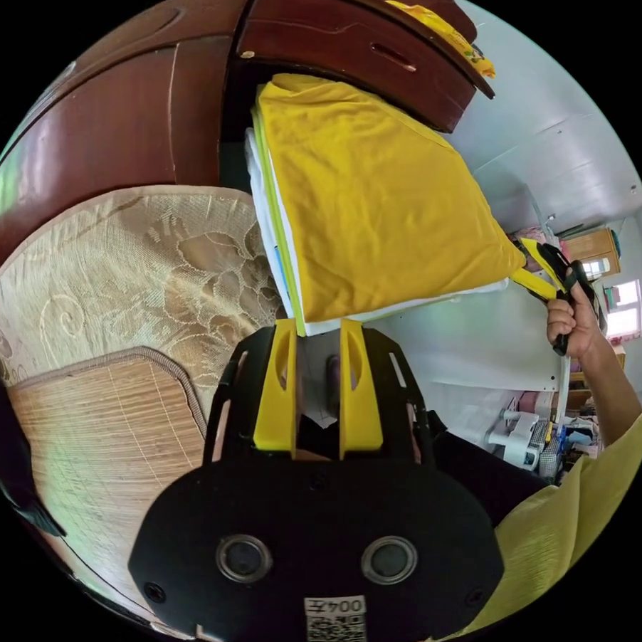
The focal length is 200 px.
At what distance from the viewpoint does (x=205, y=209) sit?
21.6 centimetres

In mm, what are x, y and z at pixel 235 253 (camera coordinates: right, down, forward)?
(-120, -95, 258)

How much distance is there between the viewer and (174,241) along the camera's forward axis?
0.197 meters

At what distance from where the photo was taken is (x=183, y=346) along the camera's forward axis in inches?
8.88

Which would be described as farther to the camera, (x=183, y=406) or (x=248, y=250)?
(x=248, y=250)

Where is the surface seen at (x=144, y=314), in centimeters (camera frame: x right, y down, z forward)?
(-22.6, -0.9, 19.6)

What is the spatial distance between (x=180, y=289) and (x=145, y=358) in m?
0.107

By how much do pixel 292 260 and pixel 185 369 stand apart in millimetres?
197

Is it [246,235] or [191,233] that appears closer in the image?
[191,233]

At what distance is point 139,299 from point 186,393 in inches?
5.46

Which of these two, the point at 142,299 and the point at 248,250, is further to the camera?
the point at 248,250

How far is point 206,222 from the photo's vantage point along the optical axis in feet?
0.734

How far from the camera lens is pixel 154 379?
207 mm

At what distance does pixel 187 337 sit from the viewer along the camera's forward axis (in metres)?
0.229

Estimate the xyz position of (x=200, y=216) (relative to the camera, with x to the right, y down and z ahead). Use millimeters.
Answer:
(-158, -139, 214)

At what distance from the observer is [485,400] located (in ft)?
4.317

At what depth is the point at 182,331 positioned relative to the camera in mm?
225

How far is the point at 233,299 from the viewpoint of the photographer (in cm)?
25.4

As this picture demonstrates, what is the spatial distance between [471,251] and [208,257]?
0.359m

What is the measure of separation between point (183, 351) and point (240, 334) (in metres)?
0.083

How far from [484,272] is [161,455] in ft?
1.784
